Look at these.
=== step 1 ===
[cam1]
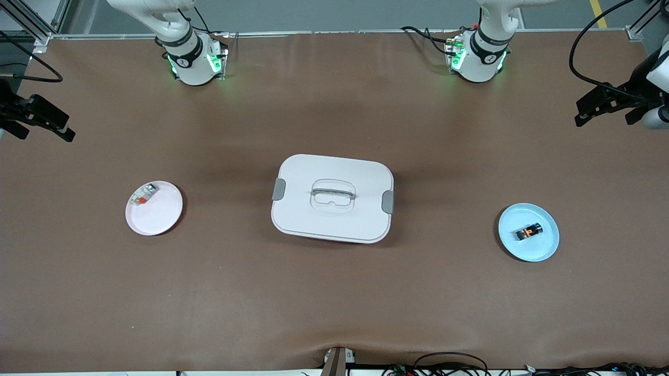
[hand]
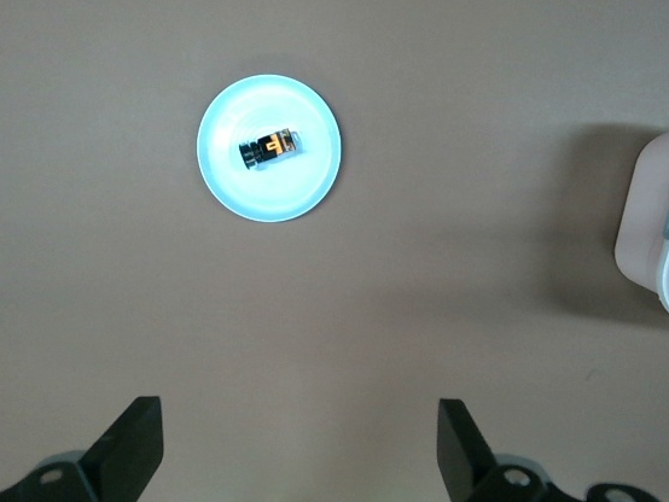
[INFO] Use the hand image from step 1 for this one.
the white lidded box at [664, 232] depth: 47.5 cm
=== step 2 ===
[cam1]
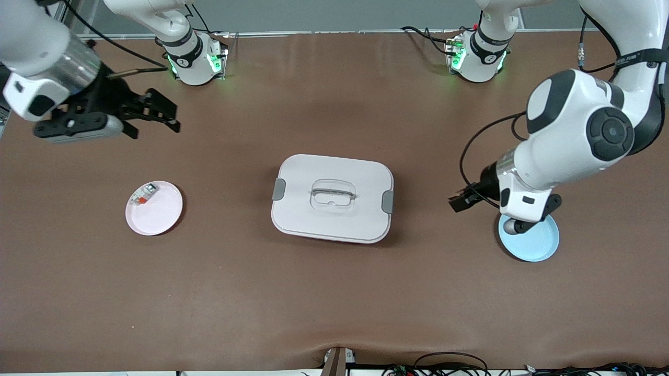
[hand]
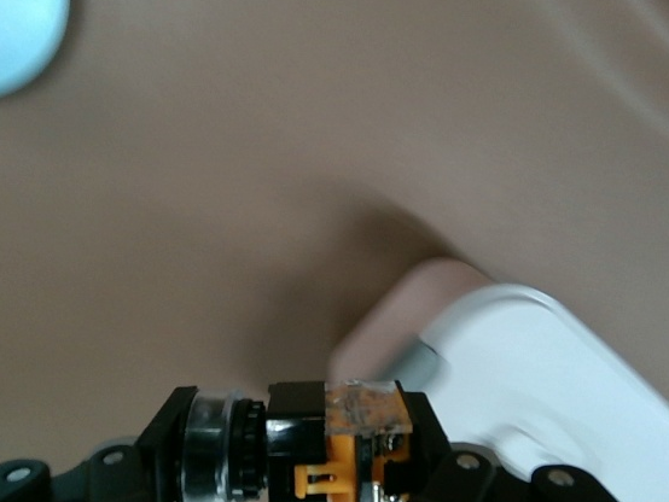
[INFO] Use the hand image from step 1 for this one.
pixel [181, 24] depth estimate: 59.0 cm
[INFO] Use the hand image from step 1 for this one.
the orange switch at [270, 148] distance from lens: 57.4 cm
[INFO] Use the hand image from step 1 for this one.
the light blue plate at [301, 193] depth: 61.4 cm
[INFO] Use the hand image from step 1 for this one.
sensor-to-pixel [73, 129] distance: 61.7 cm
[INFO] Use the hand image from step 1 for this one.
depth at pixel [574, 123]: 59.5 cm
